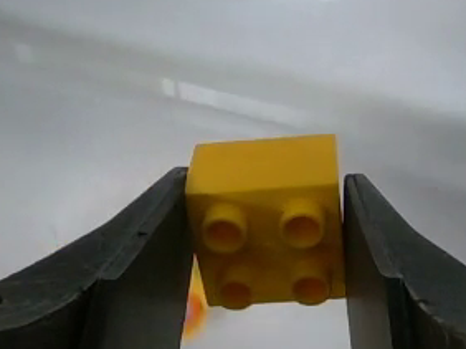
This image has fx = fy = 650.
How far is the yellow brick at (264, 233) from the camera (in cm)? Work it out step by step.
Physical size ≈ 3.4 cm
Opposite edges: (259, 140), (268, 302)
Size in the image = √((268 − 259)² + (302 − 140)²) = 162 px
Distance from the camera = focal length × physical size / size in the image = 650 × 3.4 / 162 = 13.6 cm
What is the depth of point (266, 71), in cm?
27.8
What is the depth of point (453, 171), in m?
0.277
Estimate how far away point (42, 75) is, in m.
0.293
